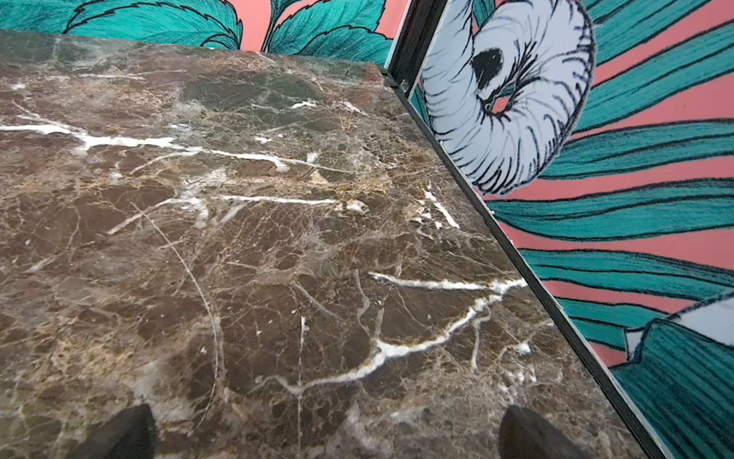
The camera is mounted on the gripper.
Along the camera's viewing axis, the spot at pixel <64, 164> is 207 mm out.
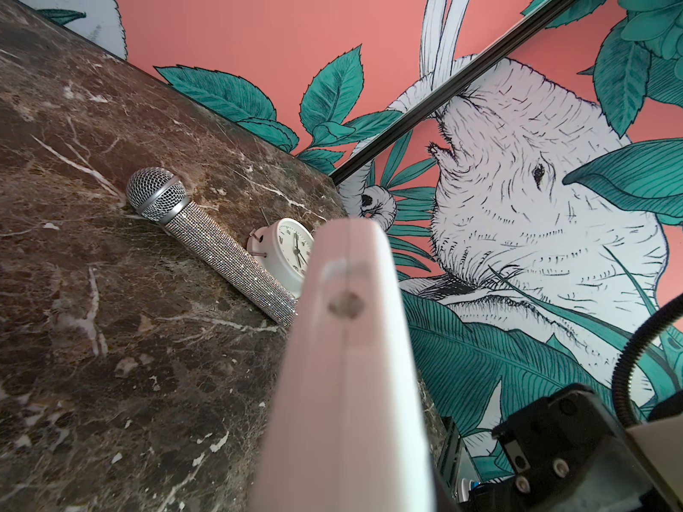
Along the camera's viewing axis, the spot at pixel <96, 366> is 229 mm out.
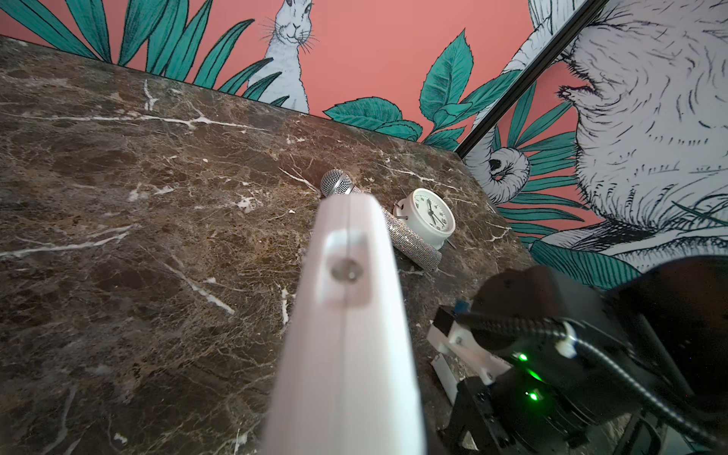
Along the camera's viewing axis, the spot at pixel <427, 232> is 444 mm out.
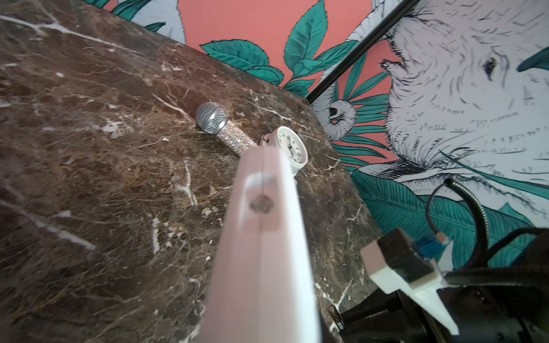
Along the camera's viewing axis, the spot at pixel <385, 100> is 723 mm out.
